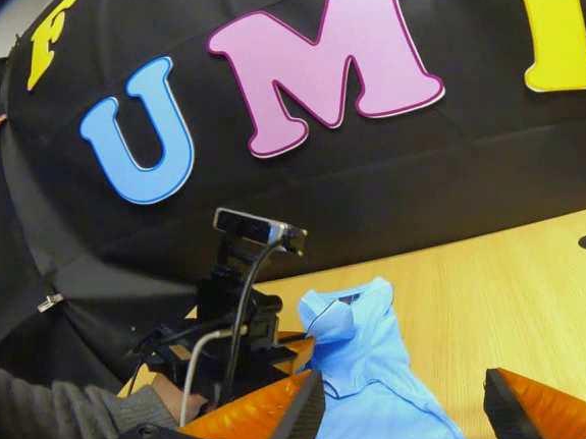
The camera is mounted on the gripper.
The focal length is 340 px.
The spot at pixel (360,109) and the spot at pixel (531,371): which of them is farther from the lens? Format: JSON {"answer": "spot at pixel (360,109)"}
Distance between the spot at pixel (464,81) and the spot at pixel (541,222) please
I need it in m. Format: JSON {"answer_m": 0.357}
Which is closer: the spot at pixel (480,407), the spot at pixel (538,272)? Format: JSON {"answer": "spot at pixel (480,407)"}
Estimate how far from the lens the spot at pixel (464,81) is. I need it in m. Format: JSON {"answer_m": 0.453}
